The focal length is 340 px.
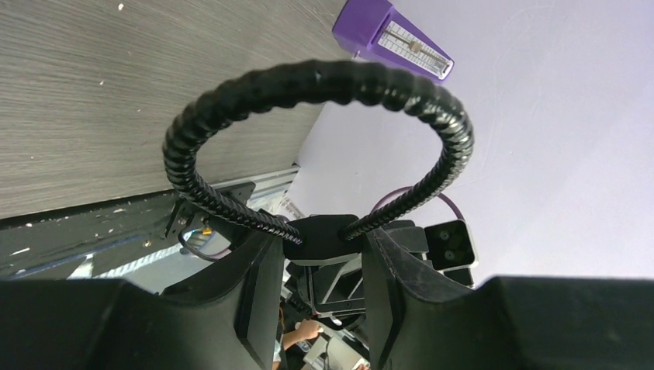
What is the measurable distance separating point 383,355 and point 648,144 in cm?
79.4

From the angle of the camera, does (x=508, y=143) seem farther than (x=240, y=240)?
Yes

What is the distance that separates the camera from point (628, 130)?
0.62 metres

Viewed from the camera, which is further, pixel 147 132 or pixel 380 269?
pixel 147 132

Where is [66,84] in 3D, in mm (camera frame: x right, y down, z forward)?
(-197, -76, 250)

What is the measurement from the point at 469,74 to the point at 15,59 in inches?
27.61

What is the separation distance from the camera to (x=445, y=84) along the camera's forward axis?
70.6cm

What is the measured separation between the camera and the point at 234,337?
65mm

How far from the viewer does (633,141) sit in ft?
2.03

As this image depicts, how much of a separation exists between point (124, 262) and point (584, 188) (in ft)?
2.67

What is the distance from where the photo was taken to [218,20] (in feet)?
1.11

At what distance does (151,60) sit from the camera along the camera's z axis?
0.30 m

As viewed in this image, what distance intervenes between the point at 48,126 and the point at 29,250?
0.426ft

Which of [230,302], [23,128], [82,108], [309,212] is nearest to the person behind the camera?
[230,302]

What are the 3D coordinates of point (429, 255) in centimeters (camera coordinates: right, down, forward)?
(9.4, 6.5, 30.8)

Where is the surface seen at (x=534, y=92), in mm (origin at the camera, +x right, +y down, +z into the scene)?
(411, -183, 657)

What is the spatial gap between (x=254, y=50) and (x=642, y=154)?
0.72 meters

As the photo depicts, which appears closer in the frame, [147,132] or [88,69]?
[88,69]

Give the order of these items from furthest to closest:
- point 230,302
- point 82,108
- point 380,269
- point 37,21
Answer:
point 82,108 → point 37,21 → point 380,269 → point 230,302

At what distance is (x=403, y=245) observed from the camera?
267mm

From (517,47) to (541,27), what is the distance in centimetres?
5.2

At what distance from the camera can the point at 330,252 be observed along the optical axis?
0.453 ft

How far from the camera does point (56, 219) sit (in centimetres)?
31.3
